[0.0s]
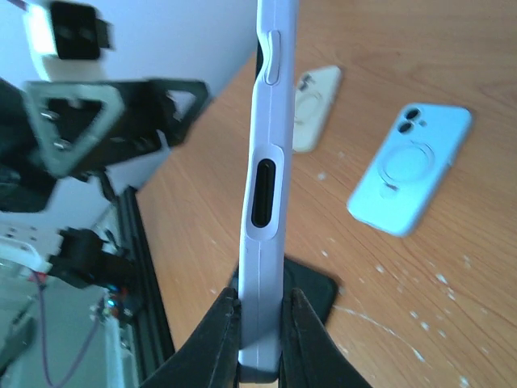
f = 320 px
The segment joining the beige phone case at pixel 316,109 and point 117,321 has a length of 0.51 m.
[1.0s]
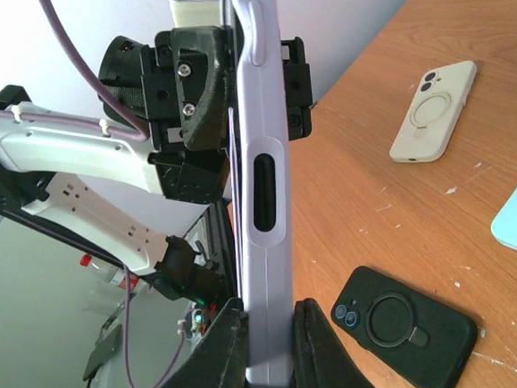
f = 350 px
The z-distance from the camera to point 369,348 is 0.35 m.
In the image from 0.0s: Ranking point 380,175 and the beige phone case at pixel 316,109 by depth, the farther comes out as the beige phone case at pixel 316,109.
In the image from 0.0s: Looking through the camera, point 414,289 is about 0.29 m away.
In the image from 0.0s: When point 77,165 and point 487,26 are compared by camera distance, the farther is point 487,26.
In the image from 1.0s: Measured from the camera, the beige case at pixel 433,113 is 0.45 m away.
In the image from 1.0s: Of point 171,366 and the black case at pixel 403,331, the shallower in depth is the black case at pixel 403,331.
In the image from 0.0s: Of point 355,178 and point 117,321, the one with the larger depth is point 117,321.
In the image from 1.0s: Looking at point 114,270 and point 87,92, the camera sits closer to point 87,92.
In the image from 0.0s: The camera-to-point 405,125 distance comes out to 0.36 m.
